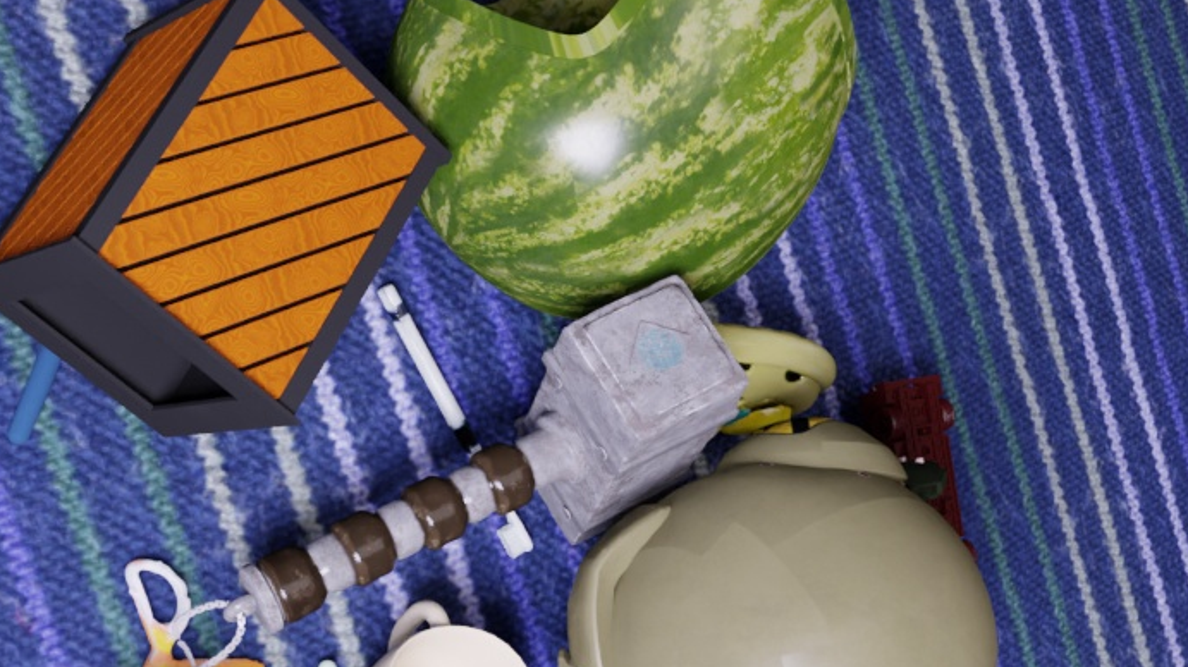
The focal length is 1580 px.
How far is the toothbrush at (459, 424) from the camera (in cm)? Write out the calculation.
Edge pixels: (386, 283), (522, 554)
True size parallel to the image plane ≈ 18.5 cm
Size in the image = √((522 - 386)² + (554 - 283)²) = 303 px
Depth = focal length × true size / size in the image = 1580 × 18.5 / 303 = 96.5 cm
